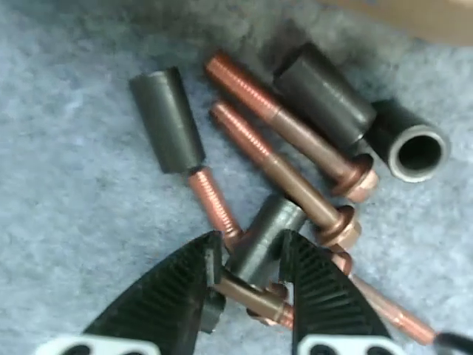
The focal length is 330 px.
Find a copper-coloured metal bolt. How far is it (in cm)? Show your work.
Location: (355, 177)
Endpoints: (209, 74), (373, 189)
Apparent size = √((373 - 209)² + (189 - 74)²) = 200 px
Actual size ≈ 6.9 cm
Distance from the camera = focal length · actual size / apparent size = 330 · 6.9 / 200 = 11.4 cm
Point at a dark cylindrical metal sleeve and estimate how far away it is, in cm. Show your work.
Location: (158, 92)
Endpoints: (152, 72), (184, 172)
Apparent size = √((184 - 152)² + (172 - 72)²) = 105 px
Actual size ≈ 3.4 cm
Distance from the camera = focal length · actual size / apparent size = 330 · 3.4 / 105 = 10.7 cm
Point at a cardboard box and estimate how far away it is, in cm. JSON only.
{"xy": [444, 21], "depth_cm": 8.5}
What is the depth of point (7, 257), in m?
0.147
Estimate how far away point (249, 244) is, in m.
0.122
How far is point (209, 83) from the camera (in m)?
0.118
